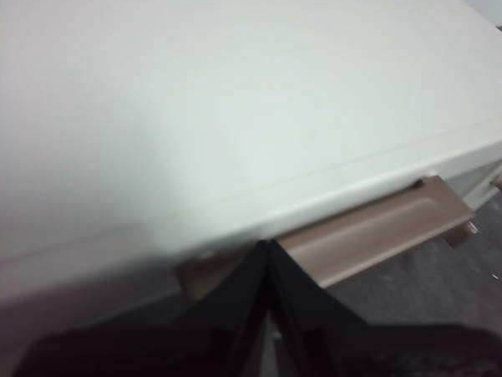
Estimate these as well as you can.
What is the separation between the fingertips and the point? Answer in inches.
0.3 in

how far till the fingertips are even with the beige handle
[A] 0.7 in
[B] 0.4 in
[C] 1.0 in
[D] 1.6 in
[D] 1.6 in

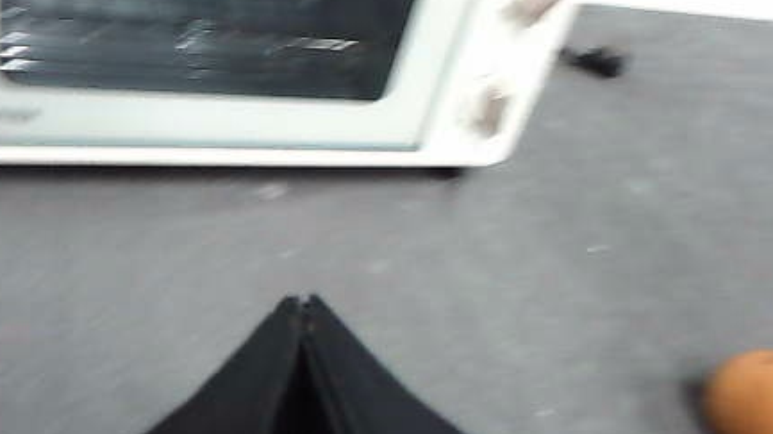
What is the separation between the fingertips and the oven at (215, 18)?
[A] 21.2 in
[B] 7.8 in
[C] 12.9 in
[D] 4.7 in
[C] 12.9 in

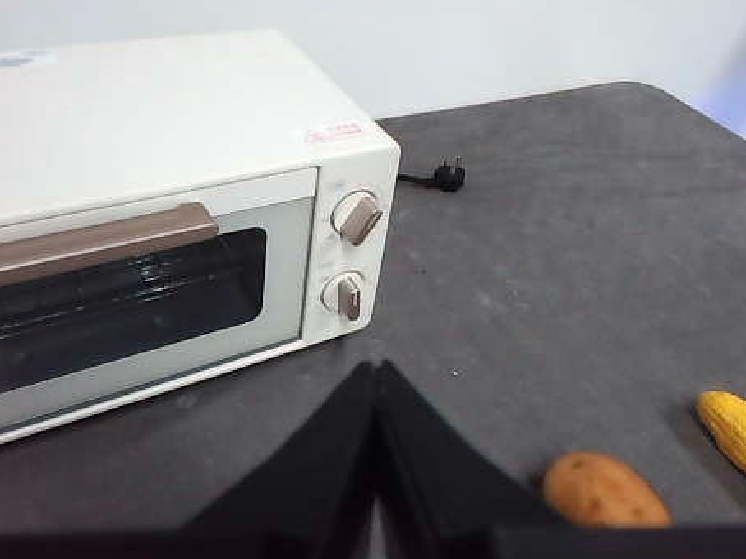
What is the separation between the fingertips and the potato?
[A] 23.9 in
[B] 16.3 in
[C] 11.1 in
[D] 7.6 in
[B] 16.3 in

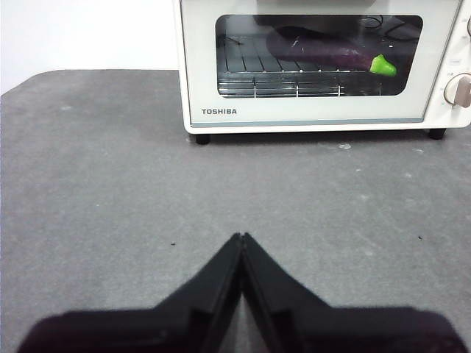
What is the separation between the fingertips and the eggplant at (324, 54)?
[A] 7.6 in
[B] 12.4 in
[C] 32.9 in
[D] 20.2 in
[B] 12.4 in

